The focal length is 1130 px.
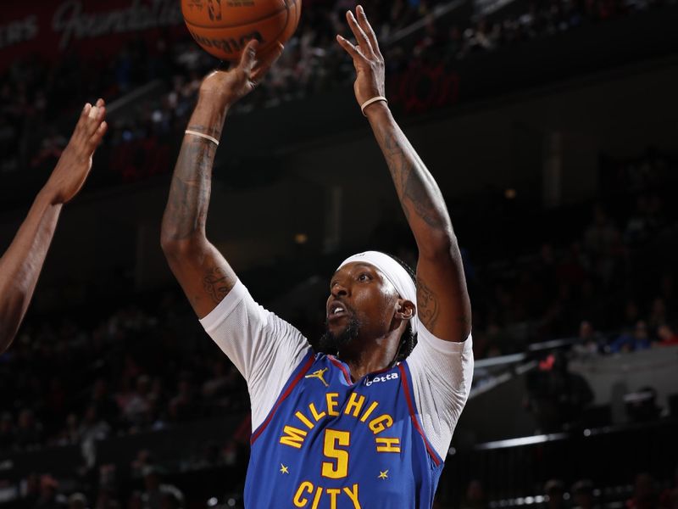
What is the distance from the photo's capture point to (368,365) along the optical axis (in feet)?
12.5

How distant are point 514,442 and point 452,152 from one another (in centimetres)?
1172

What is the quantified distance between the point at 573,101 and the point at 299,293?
225 inches

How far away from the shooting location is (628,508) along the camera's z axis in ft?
28.0

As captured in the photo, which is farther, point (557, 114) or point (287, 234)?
point (287, 234)

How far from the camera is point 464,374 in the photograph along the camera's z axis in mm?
3559

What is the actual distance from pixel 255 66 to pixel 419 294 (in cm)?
100

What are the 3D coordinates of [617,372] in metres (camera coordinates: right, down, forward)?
(2.62, 1.11, 10.66)

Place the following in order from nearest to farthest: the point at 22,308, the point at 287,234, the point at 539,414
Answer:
the point at 22,308 → the point at 539,414 → the point at 287,234

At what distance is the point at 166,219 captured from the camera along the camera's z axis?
12.1 feet

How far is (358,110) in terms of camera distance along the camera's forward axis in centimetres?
1931

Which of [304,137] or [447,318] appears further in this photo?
[304,137]

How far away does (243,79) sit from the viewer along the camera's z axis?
3.77m

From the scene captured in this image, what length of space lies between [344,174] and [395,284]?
62.7 feet

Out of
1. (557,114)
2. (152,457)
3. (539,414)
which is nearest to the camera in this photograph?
(539,414)

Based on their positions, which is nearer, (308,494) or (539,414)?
(308,494)

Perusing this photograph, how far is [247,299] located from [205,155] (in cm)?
50

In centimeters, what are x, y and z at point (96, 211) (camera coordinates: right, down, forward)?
(-531, -94, 2475)

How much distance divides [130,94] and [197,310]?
20475 millimetres

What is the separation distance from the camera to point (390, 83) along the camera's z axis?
60.8ft

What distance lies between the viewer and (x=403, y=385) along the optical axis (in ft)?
11.7

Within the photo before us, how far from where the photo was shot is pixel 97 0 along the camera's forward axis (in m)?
27.2

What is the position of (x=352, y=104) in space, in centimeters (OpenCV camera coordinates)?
(23, -257, 1942)
